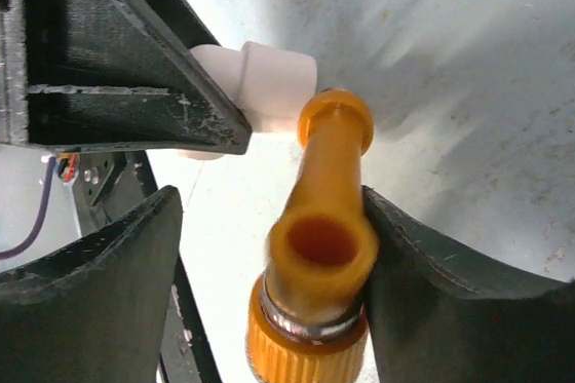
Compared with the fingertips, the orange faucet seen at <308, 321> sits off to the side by 11 mm right.
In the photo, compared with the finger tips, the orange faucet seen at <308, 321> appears lower.
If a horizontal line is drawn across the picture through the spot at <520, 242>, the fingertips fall above it.
